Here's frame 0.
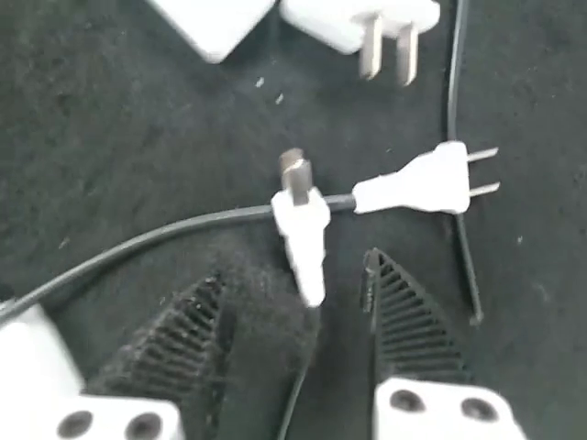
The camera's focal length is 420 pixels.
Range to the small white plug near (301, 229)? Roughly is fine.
It's roughly 134 mm from the lens.
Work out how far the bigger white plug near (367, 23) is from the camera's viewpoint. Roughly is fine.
Roughly 116 mm from the viewpoint.
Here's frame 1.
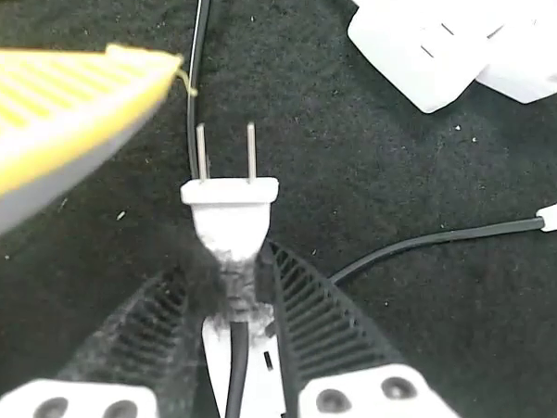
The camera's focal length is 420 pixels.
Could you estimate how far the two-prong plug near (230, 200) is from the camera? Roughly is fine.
The camera is 108 mm from the two-prong plug near (230, 200).
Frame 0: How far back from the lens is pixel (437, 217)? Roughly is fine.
Its depth is about 160 mm.
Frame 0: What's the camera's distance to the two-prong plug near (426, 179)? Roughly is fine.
It's about 148 mm away.
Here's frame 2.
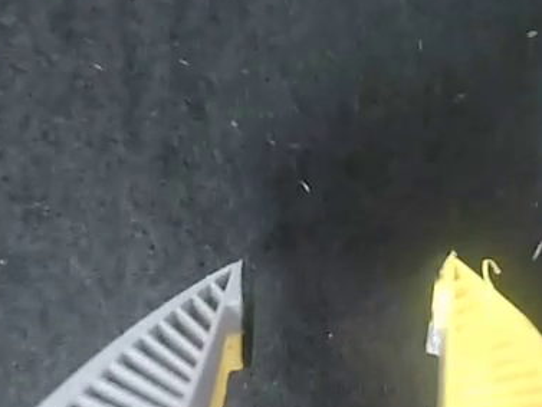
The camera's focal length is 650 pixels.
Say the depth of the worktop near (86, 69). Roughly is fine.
129 mm, roughly.
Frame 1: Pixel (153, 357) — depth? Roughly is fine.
Maybe 88 mm.
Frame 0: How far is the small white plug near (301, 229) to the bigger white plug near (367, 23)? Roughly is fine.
It's about 63 mm.
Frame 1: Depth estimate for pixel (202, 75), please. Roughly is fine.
I'd estimate 163 mm.
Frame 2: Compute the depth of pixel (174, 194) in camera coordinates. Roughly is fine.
Pixel (174, 194) sits about 134 mm away.
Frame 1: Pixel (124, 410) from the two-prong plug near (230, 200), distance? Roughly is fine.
Close to 53 mm.
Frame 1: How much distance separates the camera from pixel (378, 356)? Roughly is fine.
The depth is 86 mm.
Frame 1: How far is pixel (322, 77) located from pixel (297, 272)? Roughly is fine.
It comes to 91 mm.
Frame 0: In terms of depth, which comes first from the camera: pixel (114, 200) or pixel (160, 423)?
Pixel (160, 423), by the look of it.
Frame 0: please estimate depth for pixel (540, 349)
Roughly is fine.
That's 181 mm.
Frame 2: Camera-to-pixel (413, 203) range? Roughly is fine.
Depth: 132 mm.
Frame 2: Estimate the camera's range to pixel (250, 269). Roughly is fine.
Estimated at 137 mm.
